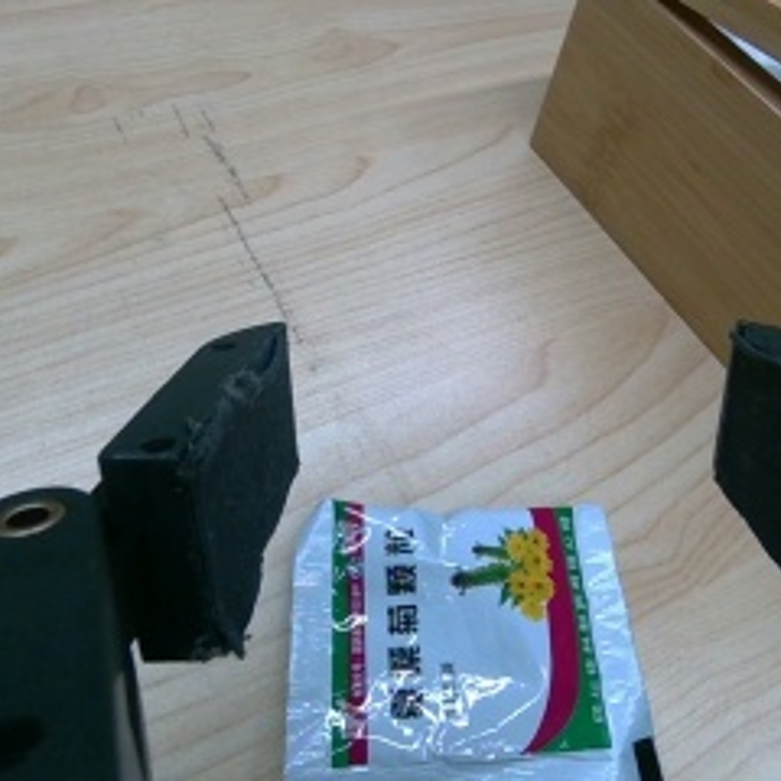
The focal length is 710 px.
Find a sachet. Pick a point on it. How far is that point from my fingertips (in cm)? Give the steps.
Where the fingertips would meet: at (525, 403), depth ≈ 11.2 cm
Sachet: at (463, 649), depth ≈ 15.9 cm
Forward = object depth - fingertip depth = 15.9 - 11.2 = 4.7 cm
Right of the fingertips ≈ -1.0 cm
Down from the fingertips ≈ 5.6 cm
Straight-line distance = sqrt(forward^2 + right^2 + down^2) = sqrt(4.7^2 + (-1.0)^2 + 5.6^2) = 7.4 cm
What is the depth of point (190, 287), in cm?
20.7
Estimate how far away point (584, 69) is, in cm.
23.7
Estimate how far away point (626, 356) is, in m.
0.226
